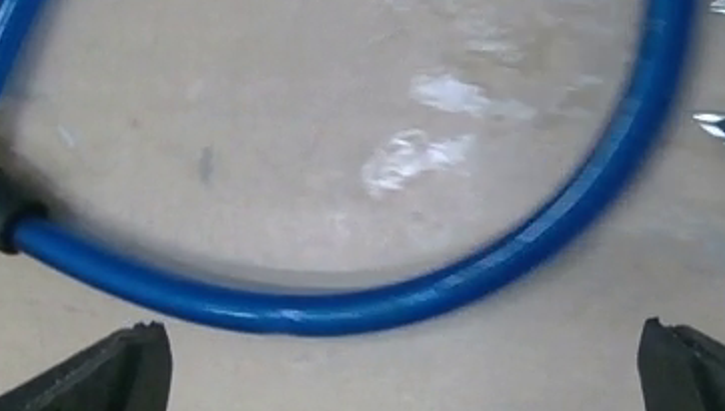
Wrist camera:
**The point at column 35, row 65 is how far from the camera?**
28.5 cm

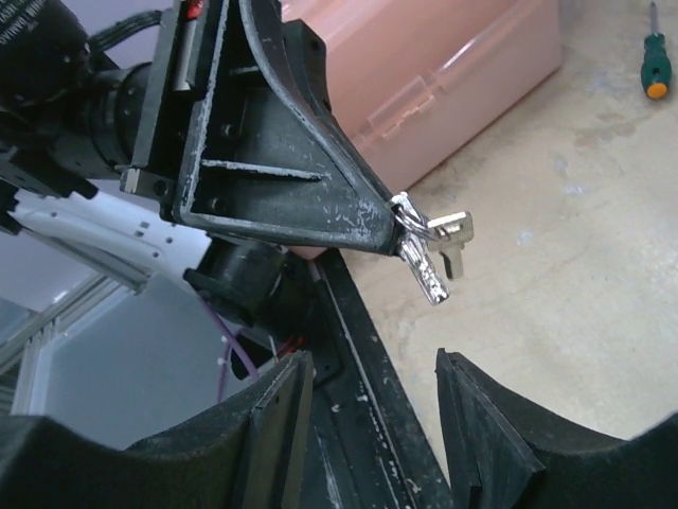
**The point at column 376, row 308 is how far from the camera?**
50.7 cm

